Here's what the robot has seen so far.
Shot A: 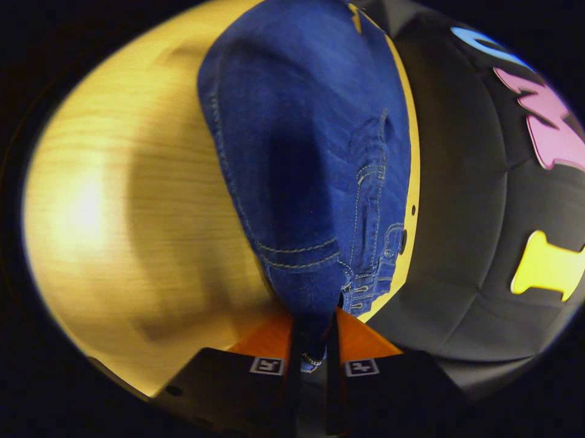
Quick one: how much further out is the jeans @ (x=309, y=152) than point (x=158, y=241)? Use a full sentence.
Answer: From the viewpoint, the jeans @ (x=309, y=152) are farther than point (x=158, y=241) by approximately 2.5 centimeters.
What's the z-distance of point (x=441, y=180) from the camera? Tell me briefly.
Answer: Point (x=441, y=180) sits 35.5 centimeters from the camera.
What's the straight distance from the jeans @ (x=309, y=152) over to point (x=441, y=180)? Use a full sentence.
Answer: Measured point to point, the jeans @ (x=309, y=152) and point (x=441, y=180) are 43.0 centimeters apart.
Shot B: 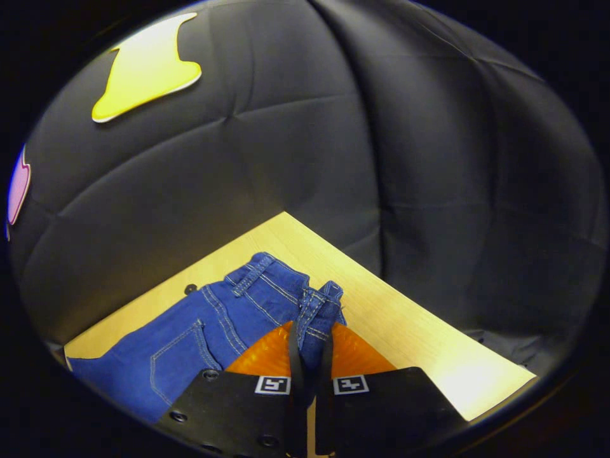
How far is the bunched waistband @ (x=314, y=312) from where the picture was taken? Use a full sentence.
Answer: The photo places the bunched waistband @ (x=314, y=312) at a depth of 13.9 centimeters.
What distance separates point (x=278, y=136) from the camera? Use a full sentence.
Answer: In this image, the depth of point (x=278, y=136) is roughly 26.0 centimeters.
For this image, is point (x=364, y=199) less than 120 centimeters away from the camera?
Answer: yep
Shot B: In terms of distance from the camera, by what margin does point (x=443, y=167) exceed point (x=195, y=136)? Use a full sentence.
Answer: The depth gap between point (x=195, y=136) and the farther point (x=443, y=167) is 15.6 centimeters.
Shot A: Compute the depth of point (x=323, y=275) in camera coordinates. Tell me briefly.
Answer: The photo places point (x=323, y=275) at a depth of 10.5 centimeters.
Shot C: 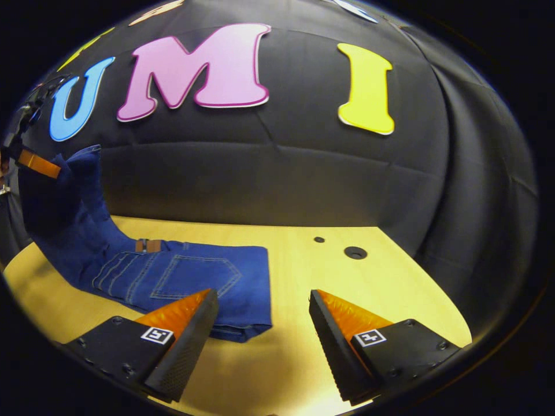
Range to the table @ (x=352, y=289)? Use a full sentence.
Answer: The table @ (x=352, y=289) has a depth from the camera of 27.0 centimeters.
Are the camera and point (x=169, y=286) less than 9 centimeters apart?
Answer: nope
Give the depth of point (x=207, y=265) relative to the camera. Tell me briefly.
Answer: The depth of point (x=207, y=265) is 28.3 centimeters.
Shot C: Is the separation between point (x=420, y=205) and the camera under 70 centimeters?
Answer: yep
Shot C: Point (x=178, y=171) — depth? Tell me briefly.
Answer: Point (x=178, y=171) sits 38.7 centimeters from the camera.
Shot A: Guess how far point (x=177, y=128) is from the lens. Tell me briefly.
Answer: In camera coordinates, point (x=177, y=128) has a depth of 7.2 centimeters.
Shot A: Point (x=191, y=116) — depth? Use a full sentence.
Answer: Seen from the camera, point (x=191, y=116) lies at a depth of 7.5 centimeters.
